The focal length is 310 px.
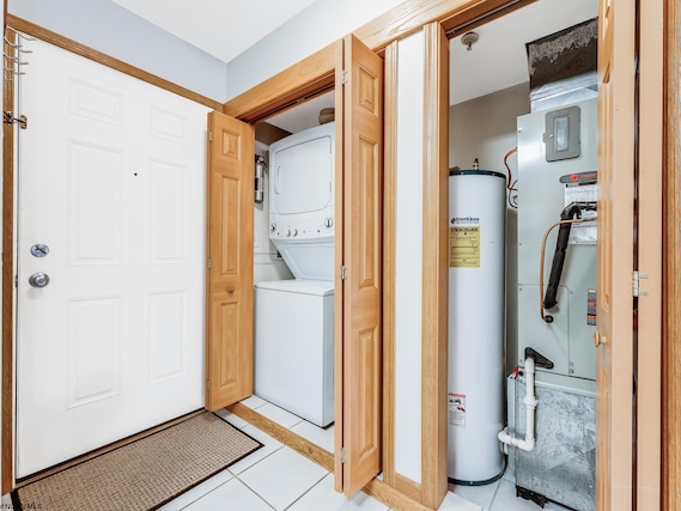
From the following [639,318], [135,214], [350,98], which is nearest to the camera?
[639,318]

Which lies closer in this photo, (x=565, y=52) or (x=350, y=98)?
(x=350, y=98)

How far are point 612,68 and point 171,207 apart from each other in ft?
7.08

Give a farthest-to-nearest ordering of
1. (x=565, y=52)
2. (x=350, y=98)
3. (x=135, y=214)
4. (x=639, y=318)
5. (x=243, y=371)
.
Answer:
(x=243, y=371) → (x=135, y=214) → (x=565, y=52) → (x=350, y=98) → (x=639, y=318)

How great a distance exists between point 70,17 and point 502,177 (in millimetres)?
2384

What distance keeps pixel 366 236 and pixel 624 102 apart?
0.90 meters

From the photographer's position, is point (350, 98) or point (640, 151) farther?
point (350, 98)

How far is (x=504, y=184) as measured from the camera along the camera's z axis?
156cm

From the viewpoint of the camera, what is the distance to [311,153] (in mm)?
2280

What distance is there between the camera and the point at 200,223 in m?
2.15

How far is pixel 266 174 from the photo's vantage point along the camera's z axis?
267cm

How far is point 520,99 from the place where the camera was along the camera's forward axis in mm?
2082

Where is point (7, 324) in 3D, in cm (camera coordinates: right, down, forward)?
(-146, 30, 139)

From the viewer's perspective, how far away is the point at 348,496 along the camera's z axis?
1244 millimetres

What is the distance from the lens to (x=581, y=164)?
1330 mm

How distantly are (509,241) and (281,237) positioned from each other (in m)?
1.67

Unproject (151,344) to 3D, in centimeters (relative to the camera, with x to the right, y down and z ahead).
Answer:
(-116, 54, 192)

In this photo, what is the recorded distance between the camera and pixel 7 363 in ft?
4.59

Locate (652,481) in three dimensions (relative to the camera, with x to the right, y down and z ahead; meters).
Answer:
(0.66, 0.47, 0.63)

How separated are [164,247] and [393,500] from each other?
1868 mm

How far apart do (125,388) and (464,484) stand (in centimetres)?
191

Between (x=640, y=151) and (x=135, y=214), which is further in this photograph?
(x=135, y=214)

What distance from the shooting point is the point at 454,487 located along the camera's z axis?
4.86ft
